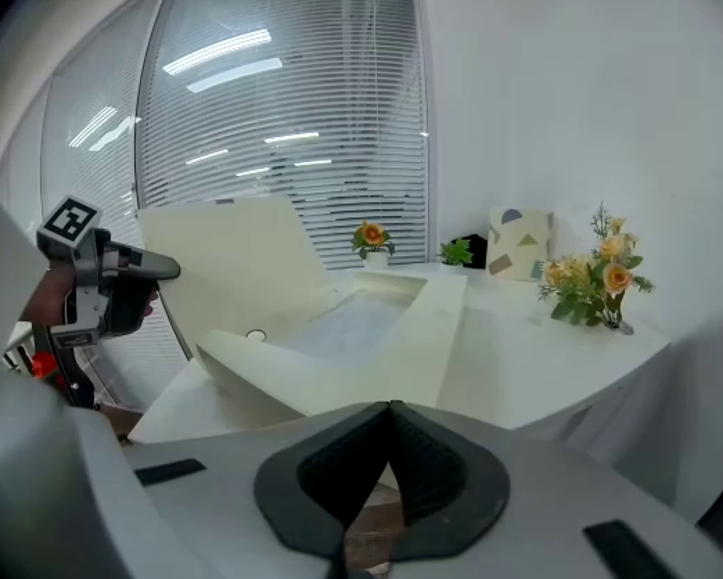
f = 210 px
So how far away from us is the box seen at (x=402, y=346) in this picture? I need it in mm. Roughly is fine. If it isn't there, say 'NOT_FOUND'.
=> 165 mm
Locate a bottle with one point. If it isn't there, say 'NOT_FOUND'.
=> NOT_FOUND
Depth of the point at (x=337, y=197) from the viewer? I need it in mm. Roughly is fine.
=> 654 mm
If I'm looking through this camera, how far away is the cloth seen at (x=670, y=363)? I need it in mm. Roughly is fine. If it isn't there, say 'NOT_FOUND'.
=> NOT_FOUND
